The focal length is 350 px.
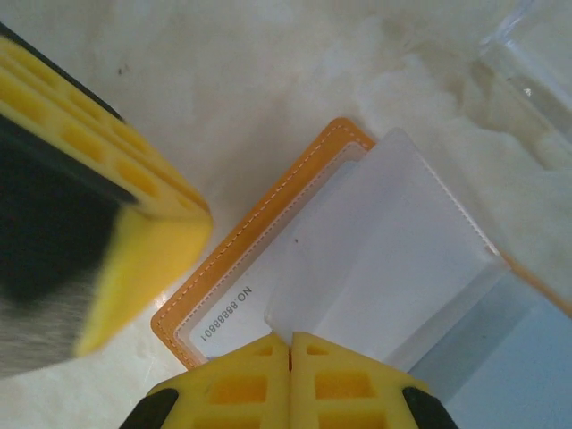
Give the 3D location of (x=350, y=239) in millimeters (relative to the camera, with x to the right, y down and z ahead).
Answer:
(22, 7, 121)

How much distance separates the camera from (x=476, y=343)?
11.4 centimetres

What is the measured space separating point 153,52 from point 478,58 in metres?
0.128

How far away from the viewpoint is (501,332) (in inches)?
4.42

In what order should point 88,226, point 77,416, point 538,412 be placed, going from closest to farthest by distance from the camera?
point 88,226 < point 538,412 < point 77,416

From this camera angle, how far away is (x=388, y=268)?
11.8 centimetres

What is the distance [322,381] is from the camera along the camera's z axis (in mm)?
70

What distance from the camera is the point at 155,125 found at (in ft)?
0.473

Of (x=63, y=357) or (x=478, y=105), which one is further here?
(x=478, y=105)

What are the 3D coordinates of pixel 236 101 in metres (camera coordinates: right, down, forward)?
(-0.020, -0.046, 0.140)

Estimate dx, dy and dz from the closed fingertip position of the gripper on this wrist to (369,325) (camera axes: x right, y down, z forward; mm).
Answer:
(27, 1, 24)

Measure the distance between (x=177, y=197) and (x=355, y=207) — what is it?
0.064 m

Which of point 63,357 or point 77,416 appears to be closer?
point 63,357

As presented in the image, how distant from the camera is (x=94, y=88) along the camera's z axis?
0.150m

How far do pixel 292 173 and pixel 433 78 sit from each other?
62 mm

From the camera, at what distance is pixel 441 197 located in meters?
0.121

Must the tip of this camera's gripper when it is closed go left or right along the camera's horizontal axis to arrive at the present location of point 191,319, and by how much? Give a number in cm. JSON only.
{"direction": "left", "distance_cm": 3.6}

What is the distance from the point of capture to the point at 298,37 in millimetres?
138

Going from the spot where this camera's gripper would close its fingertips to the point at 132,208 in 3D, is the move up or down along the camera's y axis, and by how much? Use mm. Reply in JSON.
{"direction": "up", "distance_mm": 37}

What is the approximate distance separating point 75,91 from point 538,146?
142mm

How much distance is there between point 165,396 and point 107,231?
31 millimetres

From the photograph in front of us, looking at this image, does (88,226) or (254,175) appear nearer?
(88,226)

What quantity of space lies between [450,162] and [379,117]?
30 mm

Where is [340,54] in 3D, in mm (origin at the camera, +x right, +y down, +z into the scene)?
(21, -63, 135)

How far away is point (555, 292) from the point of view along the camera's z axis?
115 millimetres

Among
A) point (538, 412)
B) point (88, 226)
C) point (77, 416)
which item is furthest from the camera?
point (77, 416)

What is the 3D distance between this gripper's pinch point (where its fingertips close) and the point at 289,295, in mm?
31
